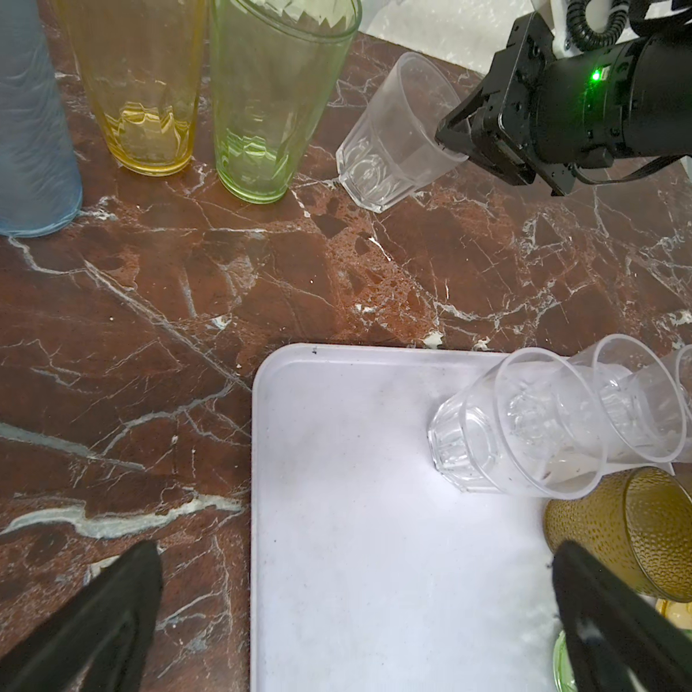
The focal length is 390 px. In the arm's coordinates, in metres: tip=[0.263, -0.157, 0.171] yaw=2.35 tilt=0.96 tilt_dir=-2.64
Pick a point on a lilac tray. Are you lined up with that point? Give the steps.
Lilac tray: pixel (371, 540)
Where the gripper would land if lowered straight down: (259, 554)
Gap right in the picture ≈ 0.073 m
Gap up in the picture ≈ 0.007 m
Picture right, in the arm's axes = (cos(yaw), sin(yaw)) = (cos(2.35), sin(2.35)) = (-0.703, 0.711)
Picture up, in the arm's axes = (-sin(yaw), cos(yaw)) = (-0.711, -0.703)
Move = gap right × picture right + gap up × picture up = 0.073 × (-0.703, 0.711) + 0.007 × (-0.711, -0.703) = (-0.056, 0.047) m
Target = tip + move = (0.263, -0.157) + (-0.056, 0.047) = (0.207, -0.110) m
Distance to move = √((-0.056)² + 0.047²) = 0.073 m
Lined up (within 0.02 m)? 0.073 ≥ 0.02, so no
